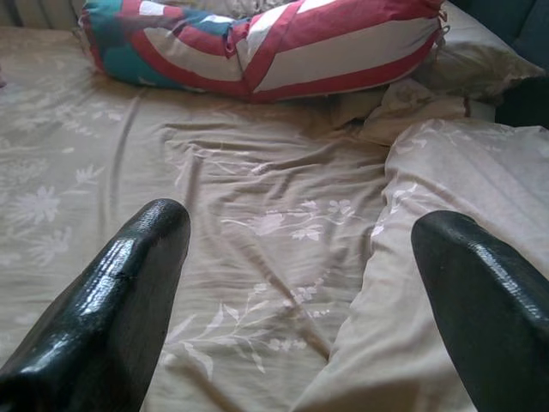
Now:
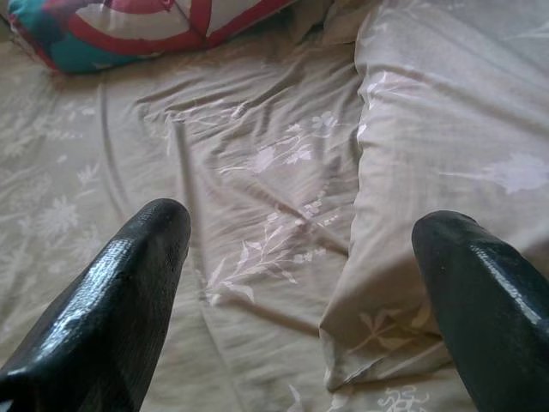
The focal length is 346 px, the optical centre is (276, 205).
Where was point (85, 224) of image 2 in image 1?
[61, 223]
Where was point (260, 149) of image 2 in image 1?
[269, 213]
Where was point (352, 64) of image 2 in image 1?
[382, 165]
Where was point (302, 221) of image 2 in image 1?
[291, 304]
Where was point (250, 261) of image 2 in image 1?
[222, 328]
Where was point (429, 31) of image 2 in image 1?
[467, 161]
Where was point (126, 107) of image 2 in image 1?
[153, 126]
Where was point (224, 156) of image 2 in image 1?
[230, 207]
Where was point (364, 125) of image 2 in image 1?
[381, 227]
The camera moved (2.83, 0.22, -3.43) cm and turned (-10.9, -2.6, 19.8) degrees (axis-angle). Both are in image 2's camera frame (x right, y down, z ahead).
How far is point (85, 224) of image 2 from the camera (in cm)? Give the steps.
Match in image 1: (61, 223)
Lens distortion: small
Without the rotation = (61, 223) rotated by (10.9, 2.6, -19.8) degrees = (91, 226)
Disparity in x = 91 - 85 = 6 px, too small to triangulate
Estimated depth ≈ 58.7 cm
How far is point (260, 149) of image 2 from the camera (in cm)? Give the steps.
Match in image 1: (269, 213)
Lens distortion: small
Without the rotation = (269, 213) rotated by (10.9, 2.6, -19.8) degrees = (276, 147)
Disparity in x = 276 - 260 = 16 px
Pixels from centre = 276 - 276 = 0 px
Depth = (focal length × move right - pixels from centre × move ahead) / disparity = (346 × 2.83 - 0 × (-3.43)) / 16 = (979.18 - 0) / 16 = 979.18 / 16 = 61.2 cm
